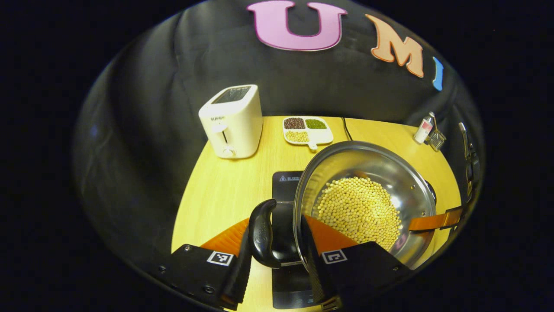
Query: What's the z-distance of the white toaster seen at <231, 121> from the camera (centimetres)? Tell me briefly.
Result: Around 27.6 cm.
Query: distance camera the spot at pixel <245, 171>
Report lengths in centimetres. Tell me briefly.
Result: Maybe 32.6 cm.
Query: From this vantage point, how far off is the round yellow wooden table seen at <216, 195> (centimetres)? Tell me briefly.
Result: The depth is 27.7 cm.
